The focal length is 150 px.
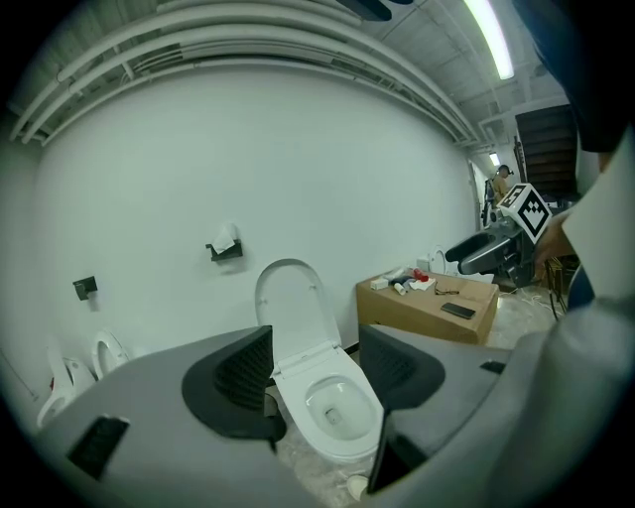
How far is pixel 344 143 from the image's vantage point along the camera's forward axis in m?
0.996

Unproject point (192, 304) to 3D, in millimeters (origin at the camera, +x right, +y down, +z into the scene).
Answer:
(-735, 296, 726)

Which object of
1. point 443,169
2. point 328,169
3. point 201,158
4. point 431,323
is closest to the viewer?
point 431,323

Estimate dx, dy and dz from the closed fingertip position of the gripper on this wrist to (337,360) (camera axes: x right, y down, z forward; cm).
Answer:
(10.1, 48.6, 55.9)

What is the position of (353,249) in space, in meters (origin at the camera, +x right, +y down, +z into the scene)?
(0.277, -0.038, 1.097)

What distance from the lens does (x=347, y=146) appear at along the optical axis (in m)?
1.008

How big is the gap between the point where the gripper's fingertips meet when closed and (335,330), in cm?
75.9

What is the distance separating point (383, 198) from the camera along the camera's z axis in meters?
1.172

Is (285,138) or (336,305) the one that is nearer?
(285,138)

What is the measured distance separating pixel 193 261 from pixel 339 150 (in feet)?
4.019

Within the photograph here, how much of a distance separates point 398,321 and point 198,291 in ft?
3.844

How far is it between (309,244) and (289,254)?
144 millimetres

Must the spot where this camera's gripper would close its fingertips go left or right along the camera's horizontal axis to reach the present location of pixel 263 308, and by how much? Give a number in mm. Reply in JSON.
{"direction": "left", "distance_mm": 259}

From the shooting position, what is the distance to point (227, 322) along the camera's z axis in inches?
31.95

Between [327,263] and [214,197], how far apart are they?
0.816 metres

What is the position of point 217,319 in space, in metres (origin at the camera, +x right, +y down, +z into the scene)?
(-0.606, 0.403, 0.787)

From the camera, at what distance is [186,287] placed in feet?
2.319

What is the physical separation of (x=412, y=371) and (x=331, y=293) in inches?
41.16

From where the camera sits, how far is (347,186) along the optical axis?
1033 mm

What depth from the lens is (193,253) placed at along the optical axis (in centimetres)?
71.5

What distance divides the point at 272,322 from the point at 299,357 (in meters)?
0.233

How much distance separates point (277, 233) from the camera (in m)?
0.885

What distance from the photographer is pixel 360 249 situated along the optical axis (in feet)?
3.676

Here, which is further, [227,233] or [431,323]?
[227,233]

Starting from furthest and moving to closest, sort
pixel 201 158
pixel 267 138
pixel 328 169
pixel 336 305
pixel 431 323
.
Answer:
1. pixel 336 305
2. pixel 328 169
3. pixel 267 138
4. pixel 201 158
5. pixel 431 323

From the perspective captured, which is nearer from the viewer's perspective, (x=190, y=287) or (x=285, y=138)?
(x=190, y=287)

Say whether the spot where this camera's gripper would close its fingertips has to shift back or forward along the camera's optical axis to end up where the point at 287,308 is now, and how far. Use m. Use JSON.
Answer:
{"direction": "forward", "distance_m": 0.608}
